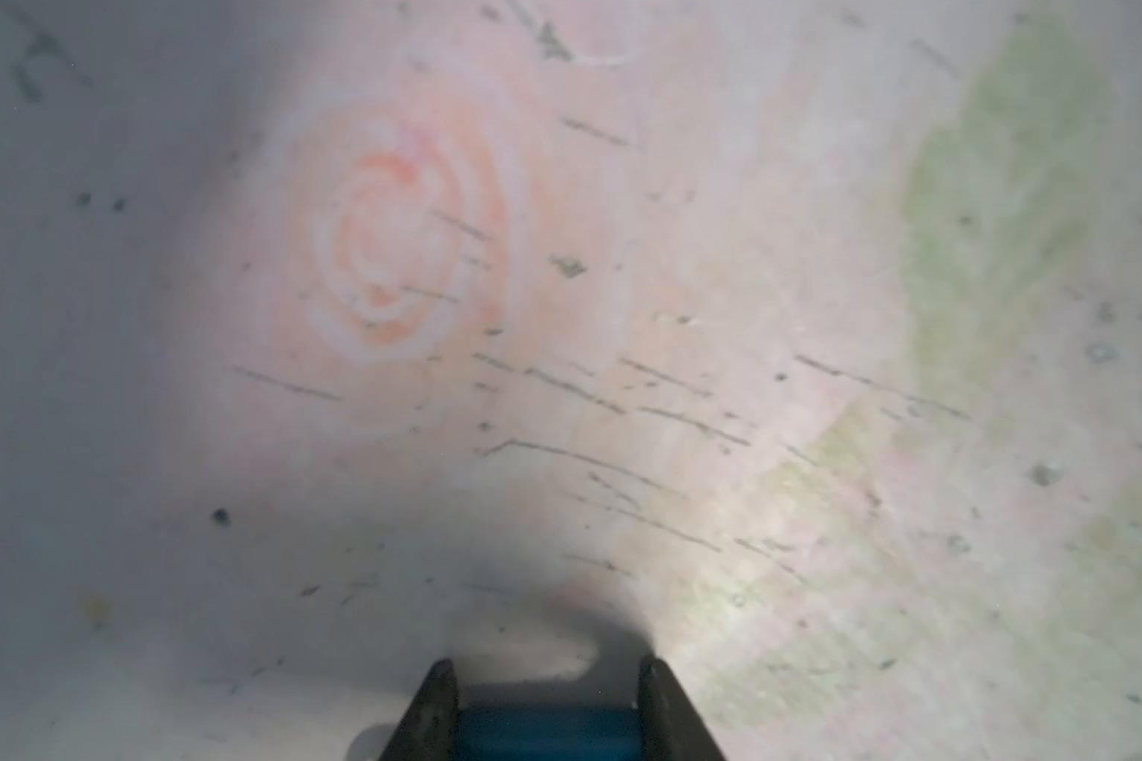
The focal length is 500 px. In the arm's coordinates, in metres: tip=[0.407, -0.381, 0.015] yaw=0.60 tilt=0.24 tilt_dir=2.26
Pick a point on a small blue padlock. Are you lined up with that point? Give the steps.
Small blue padlock: at (543, 751)
Where the gripper would land: (541, 673)
Offset right in the image ≈ 0.001 m
Offset up in the image ≈ -0.004 m
Image right, in the arm's axes = (cos(yaw), sin(yaw)) = (cos(0.60), sin(0.60)) = (0.825, 0.565)
Image up, in the arm's axes = (-sin(yaw), cos(yaw)) = (-0.565, 0.825)
Move = offset right × image right + offset up × image up = 0.001 × (0.825, 0.565) + (-0.004) × (-0.565, 0.825) = (0.003, -0.003) m
New position = tip + move = (0.407, -0.381) + (0.003, -0.003) = (0.410, -0.384) m
Distance to move = √(0.003² + (-0.003)²) = 0.004 m
Lined up (within 0.02 m)? 0.004 < 0.02, so yes
